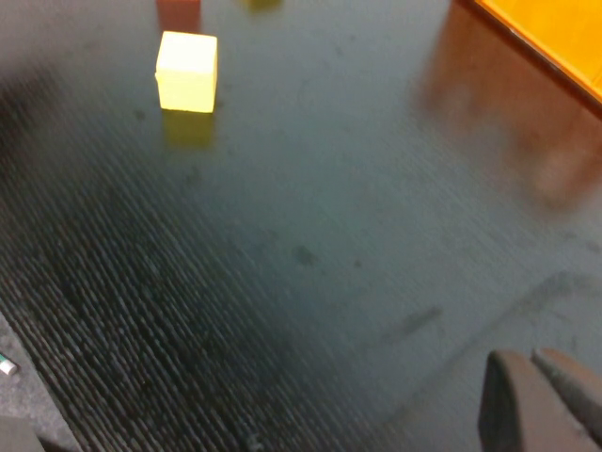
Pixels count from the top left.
Which would the camera see as farther away: pixel (x=465, y=338) or pixel (x=350, y=85)?

Probably pixel (x=350, y=85).

How far does the camera sit from pixel (x=432, y=321)? A rough figure will do.

I'd say 322 mm.

At what distance from the camera does pixel (x=332, y=315) appear? A rough figure will do.

Close to 313 mm.

Give the depth of pixel (x=591, y=250) relative to the camera. A rough figure will do.

Roughly 371 mm from the viewpoint.

Kindly provide the distance between pixel (x=332, y=315) and pixel (x=591, y=250). A rough figure will do.

Just about 182 mm.

Distance of pixel (x=414, y=227) from the lens? A rough figure will do.

Somewhere near 358 mm.

What's the depth of pixel (x=555, y=106) in this frame? A rough figure will do.

Looks like 450 mm.

